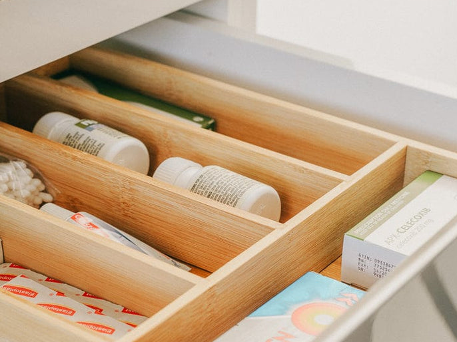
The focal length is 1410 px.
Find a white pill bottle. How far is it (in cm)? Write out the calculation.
Position in the image: (220, 185)
Edge pixels: (159, 166), (279, 205)
Size in the image = √((279 − 159)² + (205 − 166)²) = 126 px
Physical size ≈ 6.8 cm
Depth = focal length × physical size ÷ size in the image = 1410 × 6.8 ÷ 126 = 76.1 cm
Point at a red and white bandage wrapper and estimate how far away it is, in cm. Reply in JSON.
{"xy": [66, 291], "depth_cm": 70.2}
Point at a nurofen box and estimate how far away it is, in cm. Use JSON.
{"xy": [270, 335], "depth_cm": 66.0}
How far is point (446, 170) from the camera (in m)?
0.758
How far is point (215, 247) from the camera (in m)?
0.725
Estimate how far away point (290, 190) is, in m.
0.768
